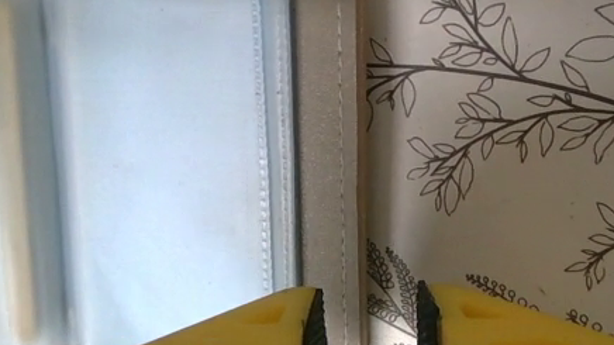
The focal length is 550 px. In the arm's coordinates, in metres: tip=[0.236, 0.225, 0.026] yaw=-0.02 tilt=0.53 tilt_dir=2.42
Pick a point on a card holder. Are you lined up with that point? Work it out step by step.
Card holder: at (124, 137)
Going straight down, the gripper lands at: (402, 275)
Gap right in the image ≈ -0.064 m
Gap up in the image ≈ 0.025 m
Image right, in the arm's axes = (cos(yaw), sin(yaw)) = (cos(-0.02), sin(-0.02)) = (1.000, -0.020)
Image up, in the arm's axes = (-sin(yaw), cos(yaw)) = (0.020, 1.000)
Move = gap right × image right + gap up × image up = -0.064 × (1.000, -0.020) + 0.025 × (0.020, 1.000) = (-0.064, 0.026) m
New position = tip + move = (0.236, 0.225) + (-0.064, 0.026) = (0.172, 0.251) m
Distance to move = √((-0.064)² + 0.026²) = 0.069 m
Lined up (within 0.02 m)? 0.069 ≥ 0.02, so no
